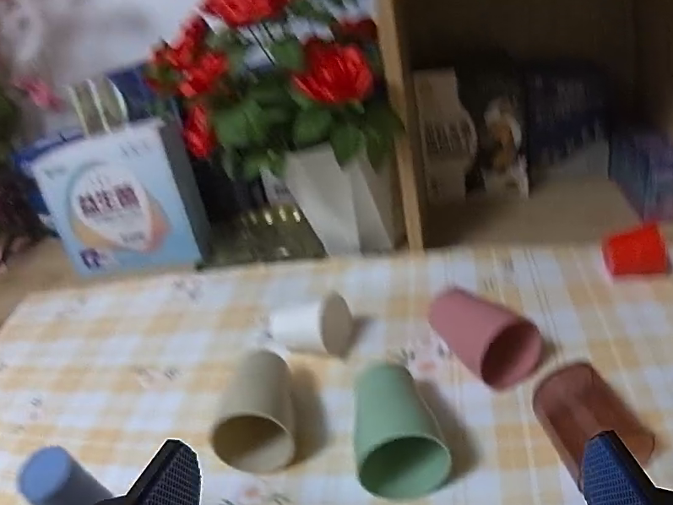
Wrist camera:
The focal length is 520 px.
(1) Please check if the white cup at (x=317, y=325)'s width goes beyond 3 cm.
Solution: Yes.
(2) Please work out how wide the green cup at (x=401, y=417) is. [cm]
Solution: 6.3 cm.
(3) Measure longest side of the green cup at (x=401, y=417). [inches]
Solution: 4.5 in.
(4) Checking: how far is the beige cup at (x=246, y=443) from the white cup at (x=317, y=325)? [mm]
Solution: 133 mm.
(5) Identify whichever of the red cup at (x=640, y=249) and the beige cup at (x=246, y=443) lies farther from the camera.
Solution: The red cup.
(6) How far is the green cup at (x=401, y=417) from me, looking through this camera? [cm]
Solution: 37.6 cm.
